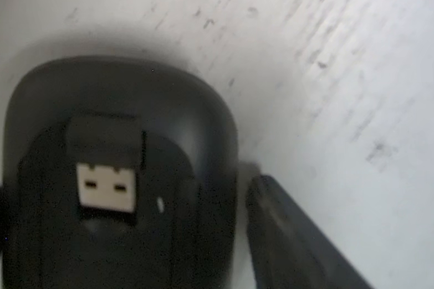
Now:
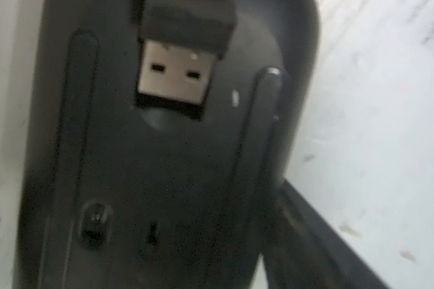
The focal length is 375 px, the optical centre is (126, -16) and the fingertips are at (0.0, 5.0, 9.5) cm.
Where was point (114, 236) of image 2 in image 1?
out of view
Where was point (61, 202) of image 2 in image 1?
out of view
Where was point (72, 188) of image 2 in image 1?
out of view
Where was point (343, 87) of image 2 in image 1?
[299, 195]
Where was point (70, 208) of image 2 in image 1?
out of view
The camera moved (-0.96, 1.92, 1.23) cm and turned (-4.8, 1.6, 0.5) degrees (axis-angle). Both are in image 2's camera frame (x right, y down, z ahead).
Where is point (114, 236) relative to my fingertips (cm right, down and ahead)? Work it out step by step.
In image 1: out of view, so can't triangulate
Depth ≈ 7.6 cm
Right of the camera ≈ -0.2 cm
Down from the camera ≈ 4.8 cm
From the fingertips = (right, down, depth) - fingertips = (-0.2, 4.8, 7.6) - (0.0, 5.0, 9.5) = (-0.2, -0.2, -1.9) cm
Would closing now pinch that exact spot? maybe
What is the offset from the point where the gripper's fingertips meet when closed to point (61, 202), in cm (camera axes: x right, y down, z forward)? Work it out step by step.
In image 1: out of view, so can't triangulate
Depth ≈ 7.7 cm
Right of the camera ≈ -1.3 cm
Down from the camera ≈ 4.2 cm
From the fingertips = (right, down, depth) - fingertips = (-1.3, 4.2, 7.7) - (0.0, 5.0, 9.5) = (-1.3, -0.8, -1.8) cm
Would closing now pinch that exact spot? maybe
